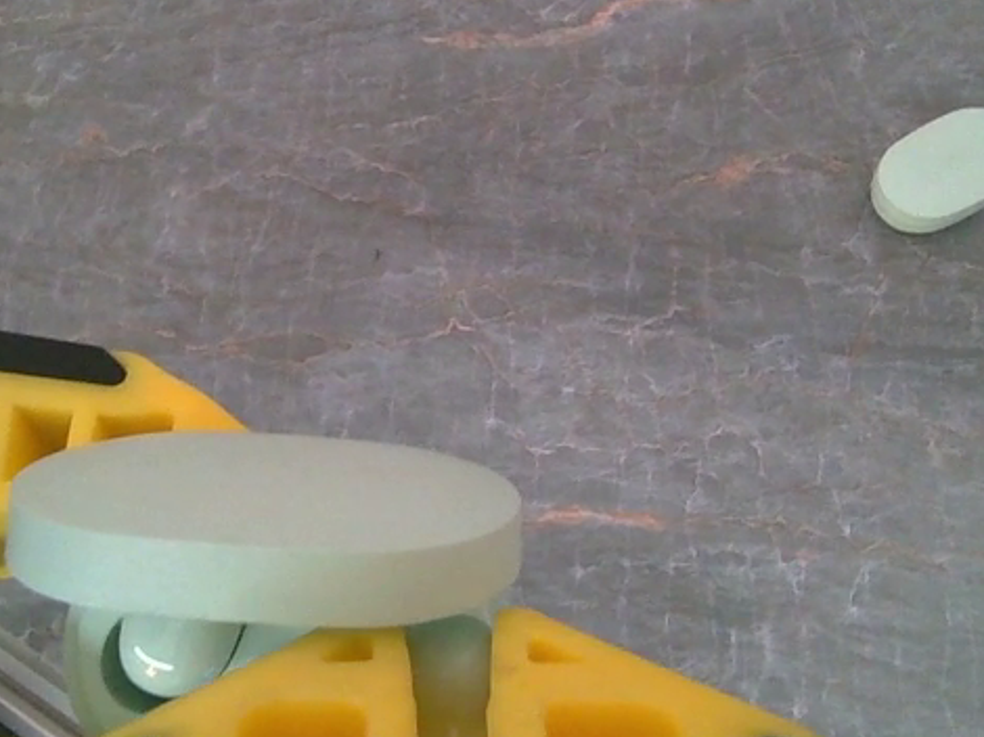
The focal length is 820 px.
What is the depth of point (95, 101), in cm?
51.3
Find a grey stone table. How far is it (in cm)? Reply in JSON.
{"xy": [616, 101], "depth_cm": 41.4}
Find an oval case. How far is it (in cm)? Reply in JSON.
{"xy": [951, 170], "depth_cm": 33.7}
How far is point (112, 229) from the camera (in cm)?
48.2
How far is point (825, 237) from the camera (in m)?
0.368
